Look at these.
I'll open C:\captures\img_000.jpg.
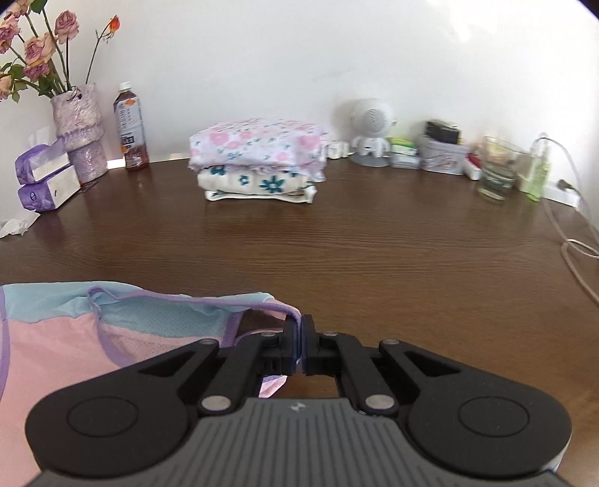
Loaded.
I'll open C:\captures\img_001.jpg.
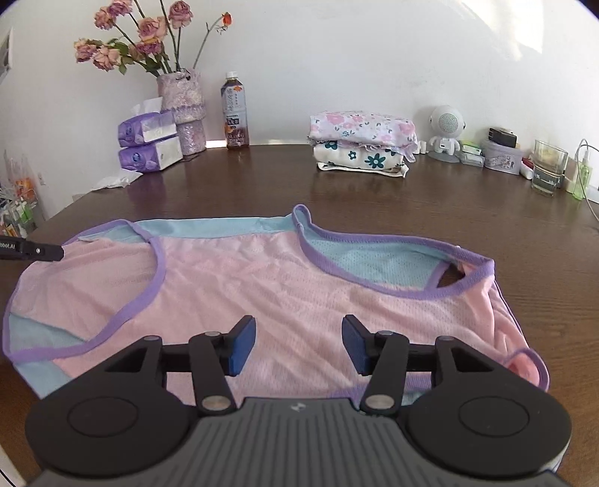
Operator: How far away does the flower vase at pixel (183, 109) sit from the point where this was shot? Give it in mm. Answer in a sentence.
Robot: Seen from the camera, the flower vase at pixel (183, 109) lies at a depth of 609mm.
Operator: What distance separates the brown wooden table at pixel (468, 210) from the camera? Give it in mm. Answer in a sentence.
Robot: The brown wooden table at pixel (468, 210) sits 348mm from the camera.
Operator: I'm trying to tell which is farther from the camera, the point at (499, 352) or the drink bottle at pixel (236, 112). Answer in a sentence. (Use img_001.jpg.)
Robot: As for the point at (499, 352) and the drink bottle at pixel (236, 112), the farther away is the drink bottle at pixel (236, 112).
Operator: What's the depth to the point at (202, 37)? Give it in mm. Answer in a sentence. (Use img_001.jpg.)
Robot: The z-distance from the camera to the point at (202, 37) is 545mm.
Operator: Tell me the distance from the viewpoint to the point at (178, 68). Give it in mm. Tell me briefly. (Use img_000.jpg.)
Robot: From the lens, the point at (178, 68) is about 469mm away.
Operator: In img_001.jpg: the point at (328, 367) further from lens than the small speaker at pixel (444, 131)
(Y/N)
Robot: N.
